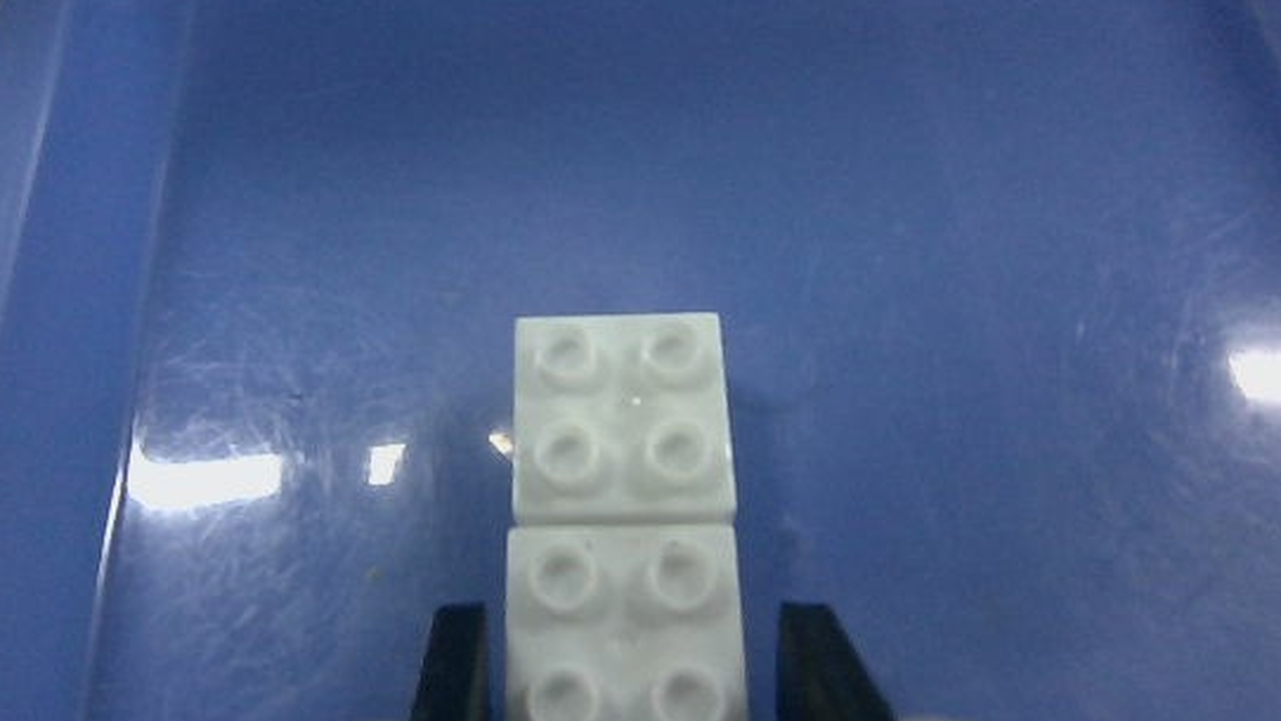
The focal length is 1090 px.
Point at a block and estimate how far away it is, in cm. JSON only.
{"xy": [622, 618], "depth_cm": 14.7}
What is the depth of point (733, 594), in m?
0.15
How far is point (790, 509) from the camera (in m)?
0.17
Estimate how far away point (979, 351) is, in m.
0.18
